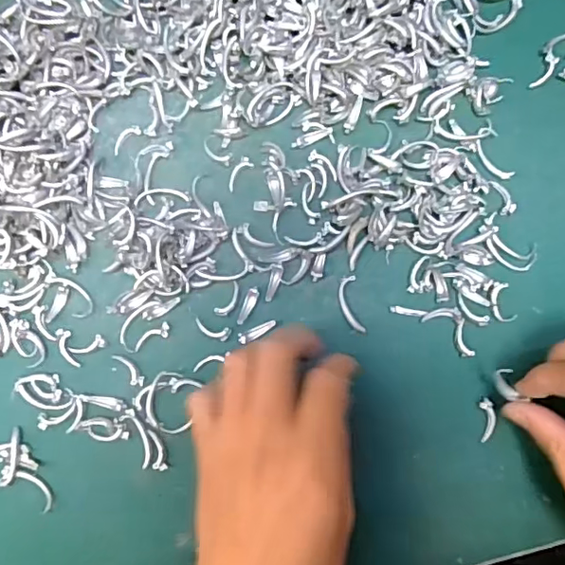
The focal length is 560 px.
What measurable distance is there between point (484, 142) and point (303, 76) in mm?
101

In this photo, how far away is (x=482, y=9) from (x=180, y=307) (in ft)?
0.76

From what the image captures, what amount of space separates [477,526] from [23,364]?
0.24 meters

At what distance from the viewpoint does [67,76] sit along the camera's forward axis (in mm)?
297

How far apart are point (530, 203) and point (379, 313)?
97 millimetres

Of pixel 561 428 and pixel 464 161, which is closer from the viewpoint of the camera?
pixel 561 428

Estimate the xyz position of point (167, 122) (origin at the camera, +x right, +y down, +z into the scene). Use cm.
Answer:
(-6.3, -8.7, 30.4)

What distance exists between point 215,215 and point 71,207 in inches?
2.97

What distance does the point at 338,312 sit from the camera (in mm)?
287

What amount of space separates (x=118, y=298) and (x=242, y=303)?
0.211 feet

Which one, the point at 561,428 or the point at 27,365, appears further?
the point at 27,365

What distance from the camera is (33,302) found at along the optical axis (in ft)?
0.95

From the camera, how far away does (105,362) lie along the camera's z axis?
28.7 cm

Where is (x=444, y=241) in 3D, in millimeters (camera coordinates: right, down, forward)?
(82, -21, 284)

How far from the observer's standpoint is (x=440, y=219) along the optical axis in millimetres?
286

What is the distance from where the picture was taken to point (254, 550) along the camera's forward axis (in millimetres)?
214

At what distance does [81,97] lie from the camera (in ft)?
0.99

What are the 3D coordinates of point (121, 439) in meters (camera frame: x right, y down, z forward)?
(-0.080, 0.078, 0.278)

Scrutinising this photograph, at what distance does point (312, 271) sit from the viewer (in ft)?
0.94

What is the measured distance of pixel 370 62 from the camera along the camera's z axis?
0.30m

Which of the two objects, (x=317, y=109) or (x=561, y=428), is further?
(x=317, y=109)
